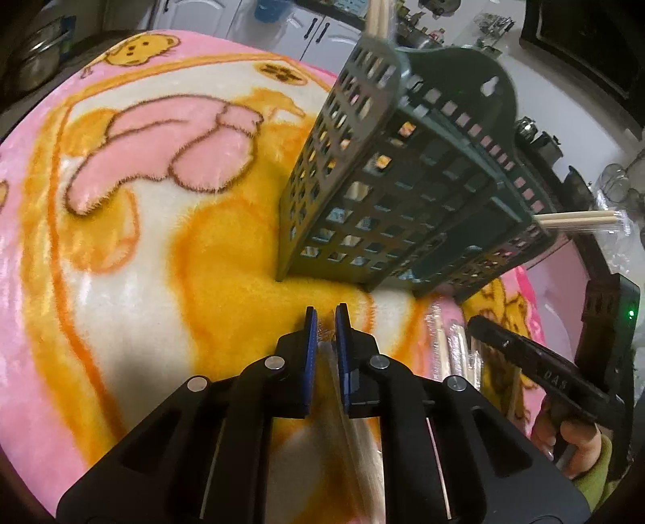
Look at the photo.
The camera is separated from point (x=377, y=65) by 68 mm.
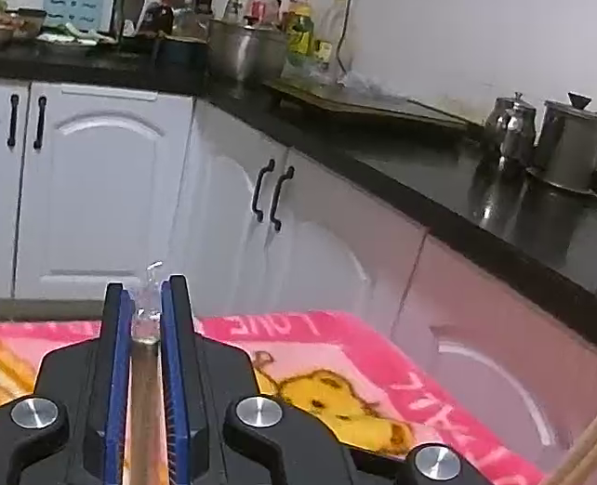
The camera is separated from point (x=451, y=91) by 1396 mm.
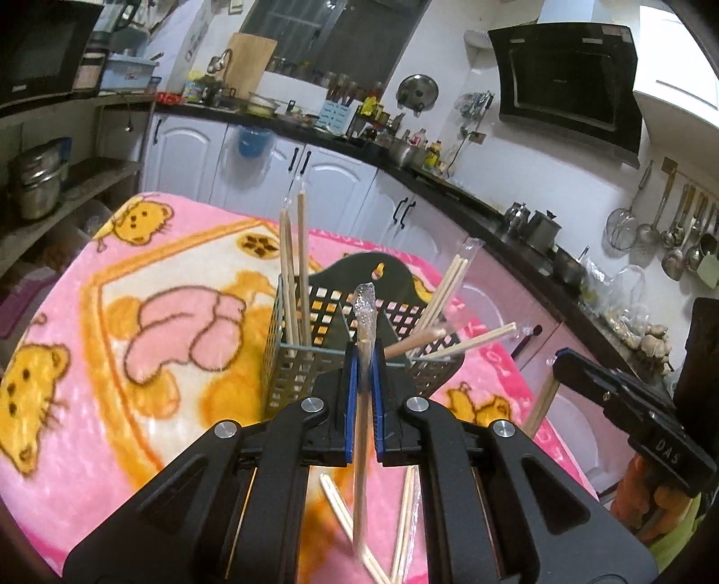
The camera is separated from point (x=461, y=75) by 1570 mm.
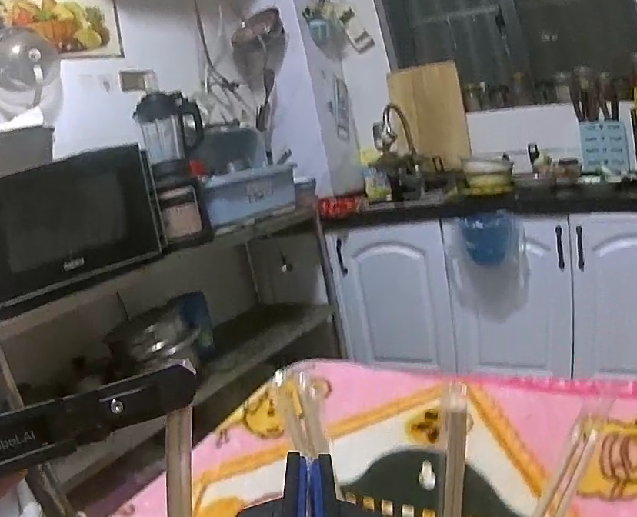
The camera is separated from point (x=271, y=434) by 614 mm.
